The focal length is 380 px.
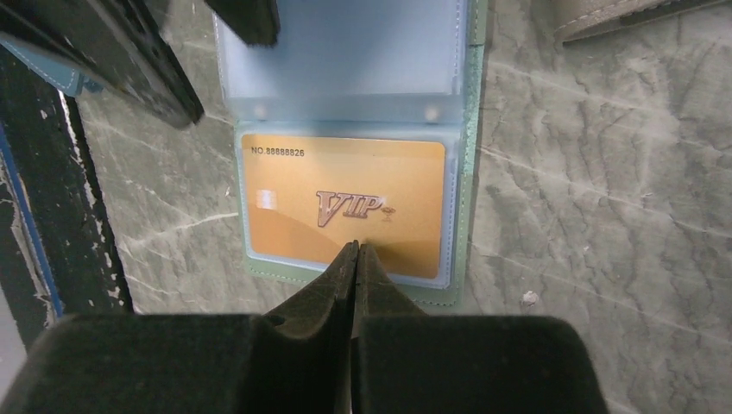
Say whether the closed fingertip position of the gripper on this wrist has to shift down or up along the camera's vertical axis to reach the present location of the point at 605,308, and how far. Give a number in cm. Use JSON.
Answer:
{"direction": "down", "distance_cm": 1.9}

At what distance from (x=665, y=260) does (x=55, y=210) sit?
1.021 feet

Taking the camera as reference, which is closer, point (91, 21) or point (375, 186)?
point (91, 21)

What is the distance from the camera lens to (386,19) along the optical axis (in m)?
0.12

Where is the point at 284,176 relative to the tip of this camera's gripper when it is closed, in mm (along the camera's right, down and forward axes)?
(-31, -31, 7)

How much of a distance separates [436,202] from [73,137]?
20.4 cm

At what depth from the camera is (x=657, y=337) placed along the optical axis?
132 millimetres

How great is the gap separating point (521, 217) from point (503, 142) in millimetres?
28

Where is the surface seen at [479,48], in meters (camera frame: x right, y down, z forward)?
(0.036, -0.052, 0.124)

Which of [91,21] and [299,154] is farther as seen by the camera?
[299,154]

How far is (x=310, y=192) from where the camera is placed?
6.09 inches

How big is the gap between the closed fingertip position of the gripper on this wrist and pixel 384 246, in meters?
0.01

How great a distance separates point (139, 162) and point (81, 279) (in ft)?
0.34

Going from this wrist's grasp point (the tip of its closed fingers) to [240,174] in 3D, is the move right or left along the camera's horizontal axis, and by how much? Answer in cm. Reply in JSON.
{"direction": "left", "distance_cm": 5.2}

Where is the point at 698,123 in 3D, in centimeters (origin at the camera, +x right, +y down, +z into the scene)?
(9.9, -2.5, 11.3)

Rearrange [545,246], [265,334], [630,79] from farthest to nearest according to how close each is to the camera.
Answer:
[545,246], [630,79], [265,334]

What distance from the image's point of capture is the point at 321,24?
5.22 inches

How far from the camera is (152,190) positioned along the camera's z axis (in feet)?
0.65

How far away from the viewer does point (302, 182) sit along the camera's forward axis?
15.5cm

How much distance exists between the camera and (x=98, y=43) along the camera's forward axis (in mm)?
85

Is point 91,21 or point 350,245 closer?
point 91,21

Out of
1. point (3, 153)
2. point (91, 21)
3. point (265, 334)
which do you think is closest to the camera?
point (265, 334)

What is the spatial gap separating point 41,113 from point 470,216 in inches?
9.45

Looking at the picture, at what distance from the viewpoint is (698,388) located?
0.13 meters

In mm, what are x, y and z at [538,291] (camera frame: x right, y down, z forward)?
(63, 33, 142)

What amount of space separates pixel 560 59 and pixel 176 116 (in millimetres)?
118

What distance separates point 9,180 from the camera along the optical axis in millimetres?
228
